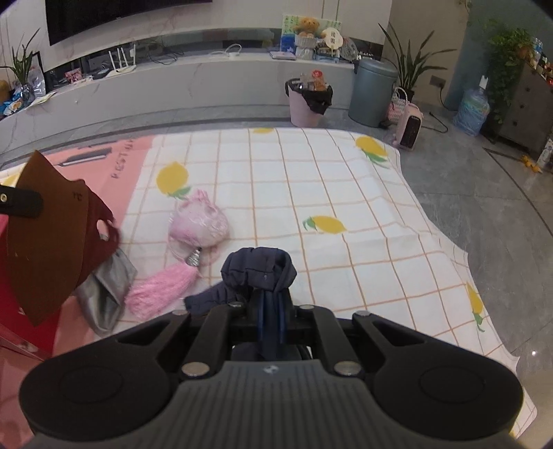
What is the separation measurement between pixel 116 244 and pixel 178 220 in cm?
7.3

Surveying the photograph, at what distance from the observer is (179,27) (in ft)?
3.764

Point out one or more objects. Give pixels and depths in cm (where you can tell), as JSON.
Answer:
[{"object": "lemon-print tablecloth", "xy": [311, 180], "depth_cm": 34.3}, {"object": "navy blue cloth", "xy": [257, 271], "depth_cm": 14.2}, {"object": "grey cloth", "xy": [106, 290], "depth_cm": 20.0}, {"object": "brown face mask", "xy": [45, 238]}, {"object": "pink tassel", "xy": [162, 288], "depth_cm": 21.7}, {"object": "pink embroidered pouch", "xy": [200, 222], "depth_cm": 24.4}]

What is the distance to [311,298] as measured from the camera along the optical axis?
23.4 centimetres

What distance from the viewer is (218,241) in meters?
0.252

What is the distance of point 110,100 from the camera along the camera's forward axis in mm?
1216

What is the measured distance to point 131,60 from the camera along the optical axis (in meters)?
1.191

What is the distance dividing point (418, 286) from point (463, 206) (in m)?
1.073

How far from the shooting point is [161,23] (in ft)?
3.593

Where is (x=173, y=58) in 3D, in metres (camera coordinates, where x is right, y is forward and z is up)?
(-0.627, 1.267, 1.102)

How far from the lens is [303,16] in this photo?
1.177 meters

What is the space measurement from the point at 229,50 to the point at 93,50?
970 millimetres

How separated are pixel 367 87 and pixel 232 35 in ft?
2.943

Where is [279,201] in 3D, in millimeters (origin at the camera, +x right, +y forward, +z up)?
(8, 314, 39)

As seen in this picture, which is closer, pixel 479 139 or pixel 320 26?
pixel 320 26

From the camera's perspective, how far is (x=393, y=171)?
37.8cm

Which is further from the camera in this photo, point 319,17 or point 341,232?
point 319,17

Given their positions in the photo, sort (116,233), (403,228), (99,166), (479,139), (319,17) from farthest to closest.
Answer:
(479,139) → (319,17) → (99,166) → (403,228) → (116,233)
